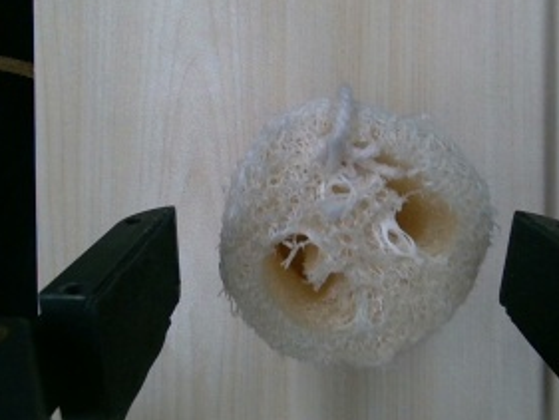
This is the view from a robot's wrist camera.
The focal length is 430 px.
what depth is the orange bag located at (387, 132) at No orange bag in view.
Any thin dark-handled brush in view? No.
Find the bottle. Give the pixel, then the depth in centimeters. Bottle not visible.
